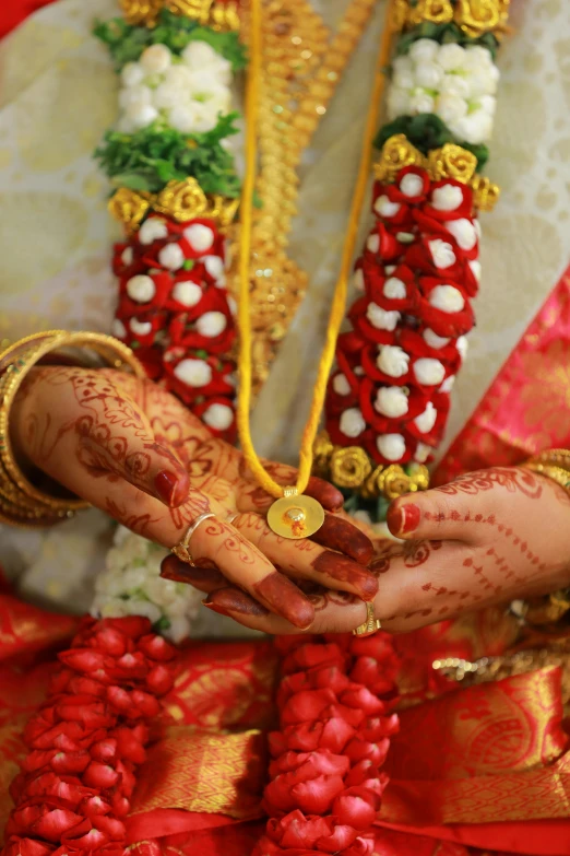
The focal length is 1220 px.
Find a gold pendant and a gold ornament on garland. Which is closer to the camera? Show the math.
Gold pendant: pixel (295, 515), depth ~ 51.5 cm
Gold ornament on garland: pixel (171, 204), depth ~ 59.9 cm
Depths: 51.5 < 59.9
Answer: gold pendant
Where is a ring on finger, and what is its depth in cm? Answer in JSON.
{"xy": [186, 540], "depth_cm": 50.7}
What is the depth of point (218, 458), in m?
0.575
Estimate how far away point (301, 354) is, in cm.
62.8
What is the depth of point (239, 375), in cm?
60.7
